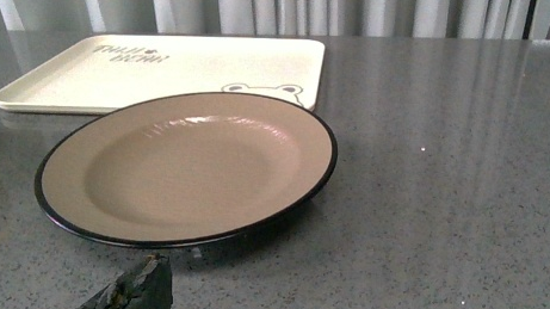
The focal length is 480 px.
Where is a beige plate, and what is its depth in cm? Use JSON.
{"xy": [196, 167], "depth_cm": 40.1}
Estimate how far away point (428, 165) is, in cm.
44.7
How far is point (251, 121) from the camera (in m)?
0.443
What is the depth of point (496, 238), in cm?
35.4
